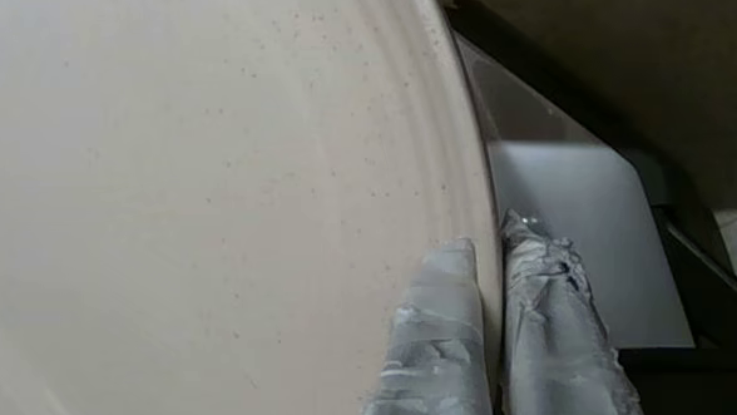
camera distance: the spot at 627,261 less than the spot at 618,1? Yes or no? yes
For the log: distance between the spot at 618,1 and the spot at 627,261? 281 mm
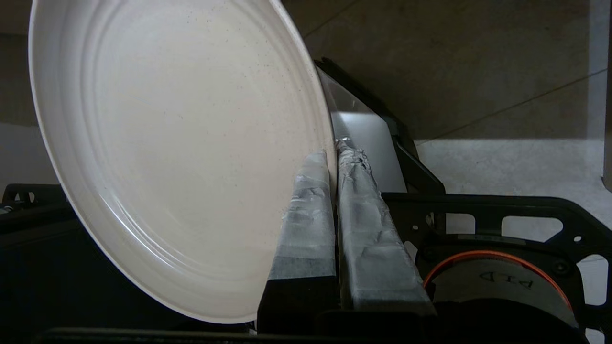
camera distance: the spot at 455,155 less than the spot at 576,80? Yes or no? no
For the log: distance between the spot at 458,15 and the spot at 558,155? 328 mm
